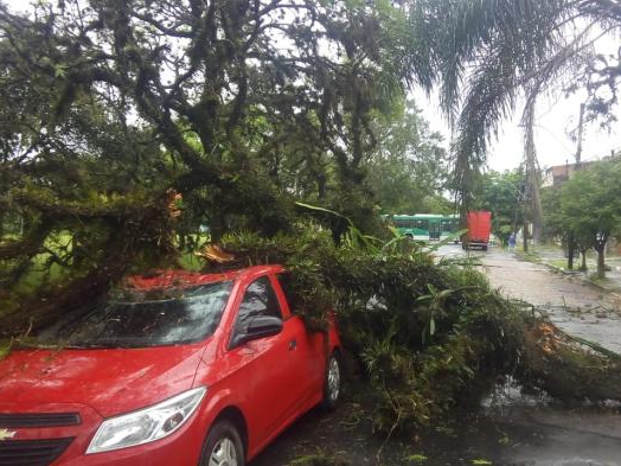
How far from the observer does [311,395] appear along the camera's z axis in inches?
202

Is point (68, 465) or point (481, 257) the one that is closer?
point (68, 465)

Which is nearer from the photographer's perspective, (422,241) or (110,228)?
(110,228)

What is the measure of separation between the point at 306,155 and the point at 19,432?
975 cm

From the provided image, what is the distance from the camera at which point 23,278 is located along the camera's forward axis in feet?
16.3

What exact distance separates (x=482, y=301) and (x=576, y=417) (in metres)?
1.33

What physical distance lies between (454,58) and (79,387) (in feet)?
21.9

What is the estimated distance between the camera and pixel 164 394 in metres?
3.32

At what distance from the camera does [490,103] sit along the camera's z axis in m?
9.18

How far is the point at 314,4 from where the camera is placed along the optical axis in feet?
37.9

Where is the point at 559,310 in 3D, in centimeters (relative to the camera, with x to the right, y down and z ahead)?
(550, 170, 1328)

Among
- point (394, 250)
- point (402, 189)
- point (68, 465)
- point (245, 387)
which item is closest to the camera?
point (68, 465)

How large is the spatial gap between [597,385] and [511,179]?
5164cm

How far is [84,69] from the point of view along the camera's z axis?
9471 millimetres

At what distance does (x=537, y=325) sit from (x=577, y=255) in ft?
88.6

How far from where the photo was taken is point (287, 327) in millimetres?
4877

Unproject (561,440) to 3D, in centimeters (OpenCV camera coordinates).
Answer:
(204, 168, 488)

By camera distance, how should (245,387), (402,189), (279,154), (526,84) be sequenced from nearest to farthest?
1. (245,387)
2. (526,84)
3. (279,154)
4. (402,189)

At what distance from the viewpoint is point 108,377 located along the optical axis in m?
3.45

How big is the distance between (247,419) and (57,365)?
3.89 ft

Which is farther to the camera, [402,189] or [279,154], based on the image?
[402,189]

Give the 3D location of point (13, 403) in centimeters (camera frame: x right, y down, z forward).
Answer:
(-157, 90, 329)

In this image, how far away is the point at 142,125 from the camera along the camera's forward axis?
43.5 ft
